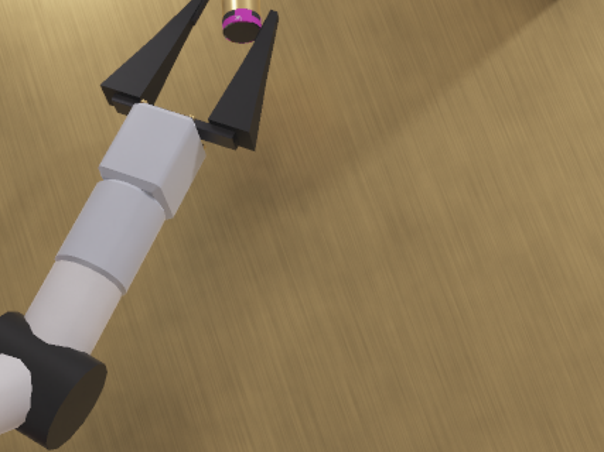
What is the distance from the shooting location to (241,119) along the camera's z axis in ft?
3.02

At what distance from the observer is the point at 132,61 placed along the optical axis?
3.131 feet

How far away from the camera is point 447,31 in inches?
42.44

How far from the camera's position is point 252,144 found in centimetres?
92.7

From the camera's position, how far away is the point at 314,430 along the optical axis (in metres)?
1.00

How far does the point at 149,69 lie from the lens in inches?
37.37

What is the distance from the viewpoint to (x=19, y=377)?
82.9 centimetres

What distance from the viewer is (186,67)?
109.0cm
